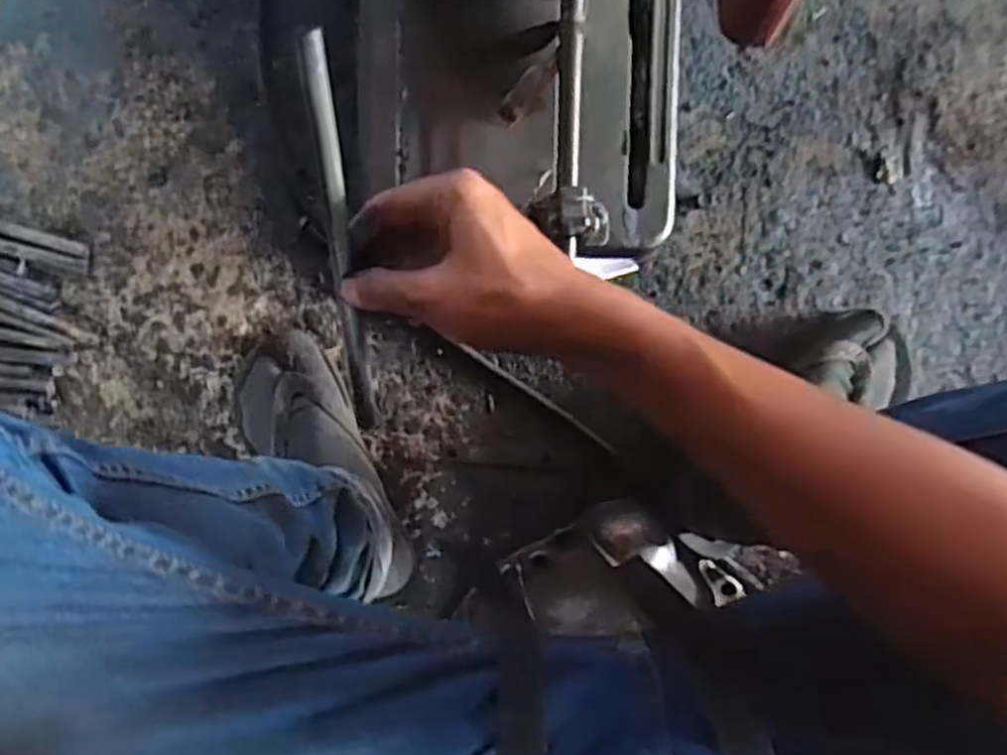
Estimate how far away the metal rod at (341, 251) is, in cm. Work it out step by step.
Endpoints: (309, 30), (369, 427)
Physical size ~ 20.1 cm
Size in the image = sqrt((369 - 309)**2 + (427 - 30)**2) = 402 px
Focal length ~ 760 px
Depth = focal length * physical size / size in the image = 760 * 20.1 / 402 = 38.0 cm
